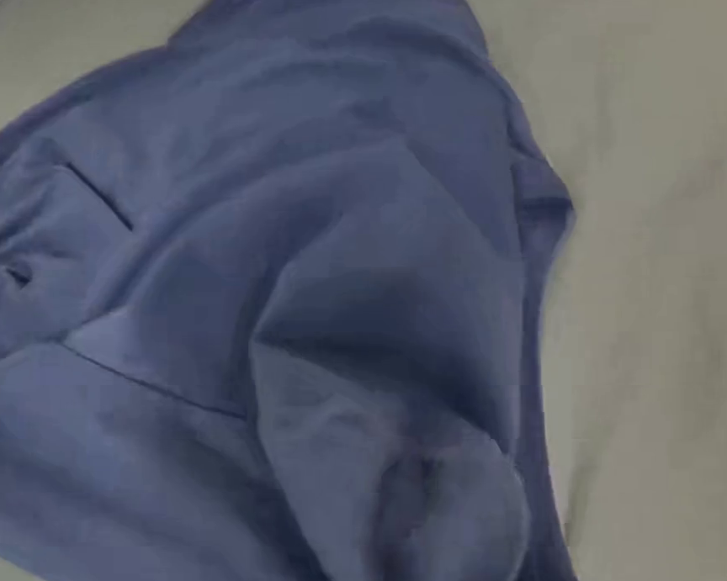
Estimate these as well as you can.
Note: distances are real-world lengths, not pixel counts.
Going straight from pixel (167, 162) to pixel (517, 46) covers 8.2 inches.
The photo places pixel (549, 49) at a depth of 10.1 inches.
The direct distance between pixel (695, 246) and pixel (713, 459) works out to 3.7 inches.
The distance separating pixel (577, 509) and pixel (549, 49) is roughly 10.0 inches.
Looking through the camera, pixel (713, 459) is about 5.4 inches away.
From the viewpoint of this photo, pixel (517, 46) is 10.2 inches away.
